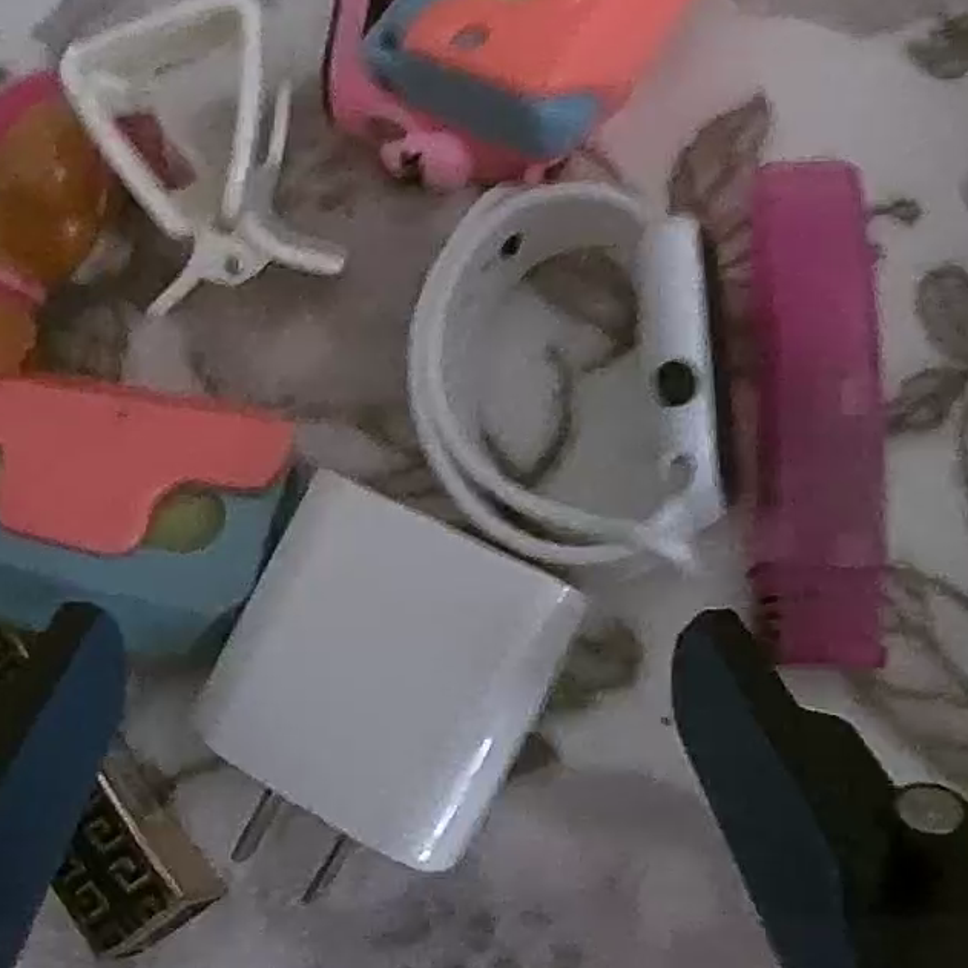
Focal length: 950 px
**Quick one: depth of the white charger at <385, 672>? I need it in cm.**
It's 11.9 centimetres away.

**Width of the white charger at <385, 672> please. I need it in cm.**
I'd put it at 4.1 centimetres.

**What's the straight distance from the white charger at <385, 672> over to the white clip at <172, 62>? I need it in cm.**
The distance is about 9.5 centimetres.

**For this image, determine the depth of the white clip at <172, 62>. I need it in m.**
Somewhere near 0.139 metres.

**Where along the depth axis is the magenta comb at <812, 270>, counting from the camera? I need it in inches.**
Looks like 5.5 inches.

